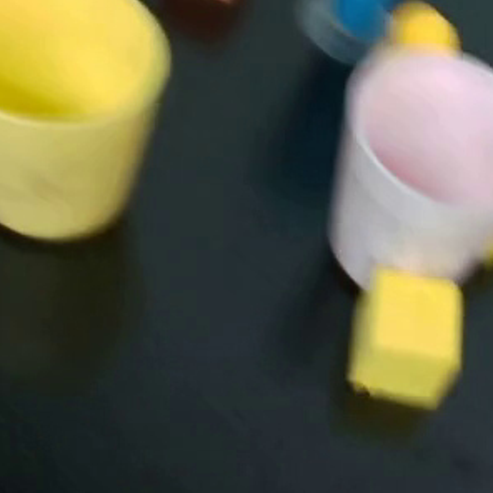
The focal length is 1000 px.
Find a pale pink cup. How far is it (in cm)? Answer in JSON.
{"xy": [445, 154], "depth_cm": 43.7}
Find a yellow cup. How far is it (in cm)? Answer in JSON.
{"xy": [45, 59], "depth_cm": 39.7}
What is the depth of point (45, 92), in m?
0.407
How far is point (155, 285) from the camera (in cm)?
40.9
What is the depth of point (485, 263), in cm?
46.7
